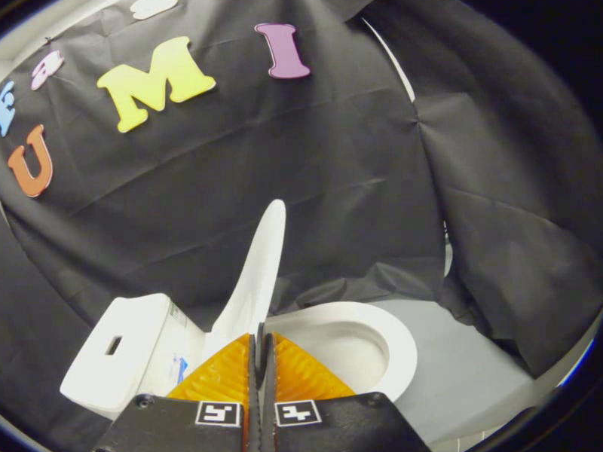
**In the actual world, the spot at pixel (182, 178) is how far from the white tank @ (117, 349)? [millimeters]**
718

**In the actual world, the spot at pixel (140, 229) is how far from the spot at pixel (83, 297)? [millimeters]**
701

**In the actual world, the spot at pixel (409, 130) is how far from the spot at pixel (445, 276)? [millimeters]**
901

**In the actual world, the spot at pixel (270, 180) is how far from the spot at pixel (194, 260)? [millimeters]**
528

**From the camera, how far is the spot at pixel (194, 260)? [millimeters]**
1005

